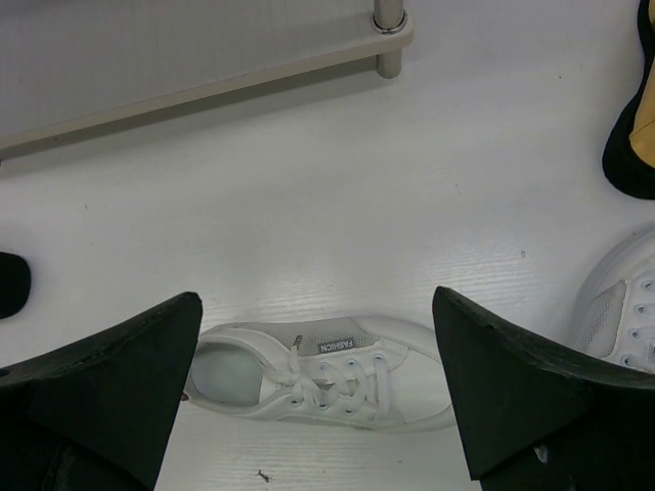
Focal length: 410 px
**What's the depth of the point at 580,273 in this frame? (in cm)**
Roughly 34 cm from the viewpoint.

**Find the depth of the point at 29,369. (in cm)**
Roughly 8 cm.

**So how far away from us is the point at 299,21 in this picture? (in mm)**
The camera is 356 mm from the point at 299,21.

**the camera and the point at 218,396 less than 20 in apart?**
Yes.

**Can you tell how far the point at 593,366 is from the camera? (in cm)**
8 cm or so.

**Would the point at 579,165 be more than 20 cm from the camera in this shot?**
Yes.

